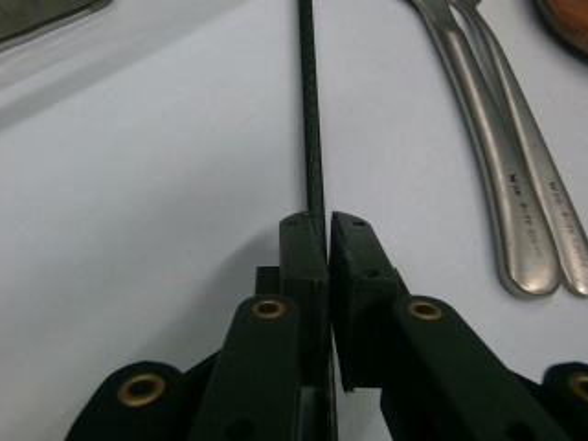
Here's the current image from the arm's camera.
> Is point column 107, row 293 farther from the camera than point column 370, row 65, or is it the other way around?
Point column 370, row 65
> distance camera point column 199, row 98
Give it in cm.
13.6 cm
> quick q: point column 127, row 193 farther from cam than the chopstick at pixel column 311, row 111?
Nope
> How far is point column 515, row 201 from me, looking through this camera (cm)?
12.8 cm
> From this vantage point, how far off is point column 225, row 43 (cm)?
15.0 cm
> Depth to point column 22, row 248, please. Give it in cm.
10.5 cm
